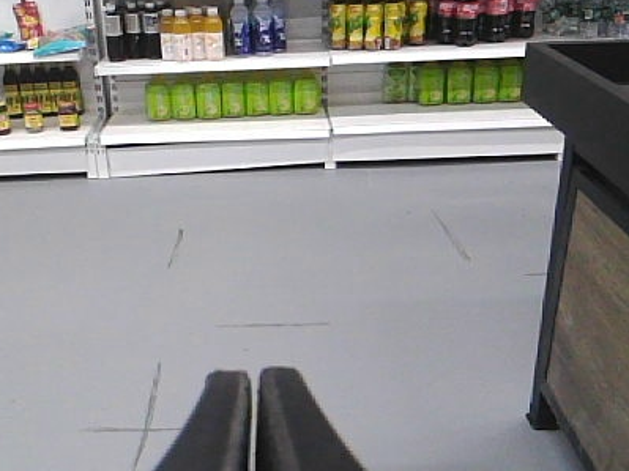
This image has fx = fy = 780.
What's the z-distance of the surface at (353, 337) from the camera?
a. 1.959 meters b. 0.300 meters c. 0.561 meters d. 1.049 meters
a. 1.959 meters
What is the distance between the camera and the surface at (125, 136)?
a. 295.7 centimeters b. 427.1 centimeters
a. 295.7 centimeters
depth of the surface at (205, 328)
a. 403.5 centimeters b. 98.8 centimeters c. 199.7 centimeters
c. 199.7 centimeters
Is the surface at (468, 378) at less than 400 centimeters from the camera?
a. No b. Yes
b. Yes
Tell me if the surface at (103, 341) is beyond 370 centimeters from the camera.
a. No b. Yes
a. No
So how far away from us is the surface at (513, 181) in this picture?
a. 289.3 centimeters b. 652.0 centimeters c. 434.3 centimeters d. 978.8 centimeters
a. 289.3 centimeters
